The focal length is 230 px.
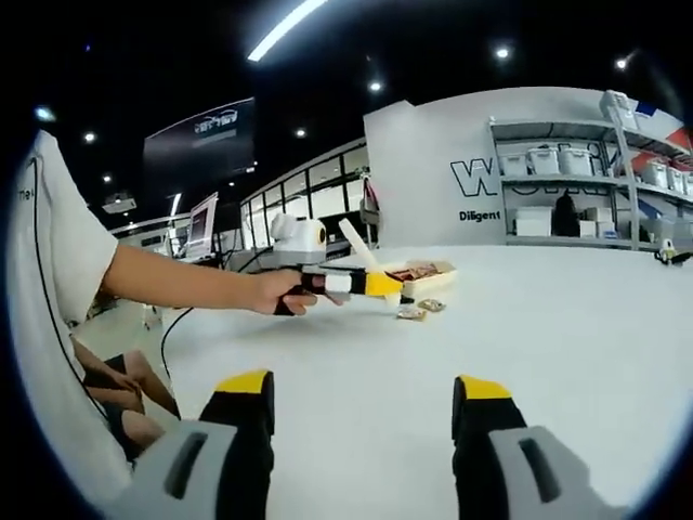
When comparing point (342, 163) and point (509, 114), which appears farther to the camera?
point (342, 163)

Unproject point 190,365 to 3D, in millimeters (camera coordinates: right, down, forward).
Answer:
(-222, 121, 220)

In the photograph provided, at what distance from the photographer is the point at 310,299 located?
0.33 metres

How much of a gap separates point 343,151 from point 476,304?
13.066 ft

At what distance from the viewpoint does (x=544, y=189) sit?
1.73m

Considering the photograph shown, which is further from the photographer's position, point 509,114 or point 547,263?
point 509,114

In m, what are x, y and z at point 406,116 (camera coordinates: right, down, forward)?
(0.612, -2.039, 2.402)

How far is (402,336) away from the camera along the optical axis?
269mm

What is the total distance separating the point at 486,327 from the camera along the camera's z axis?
0.815 feet

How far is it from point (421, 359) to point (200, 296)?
292 mm

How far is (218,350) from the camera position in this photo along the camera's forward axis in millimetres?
265

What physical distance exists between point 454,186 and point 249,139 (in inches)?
91.95

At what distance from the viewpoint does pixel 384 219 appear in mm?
2943

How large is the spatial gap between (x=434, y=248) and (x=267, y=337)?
0.92 metres

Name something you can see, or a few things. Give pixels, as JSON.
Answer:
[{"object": "container", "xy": [428, 276]}]

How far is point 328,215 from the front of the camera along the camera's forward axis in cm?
407.3

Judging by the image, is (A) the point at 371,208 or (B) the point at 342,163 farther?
(B) the point at 342,163

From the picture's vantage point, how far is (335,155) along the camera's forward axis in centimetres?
371.5
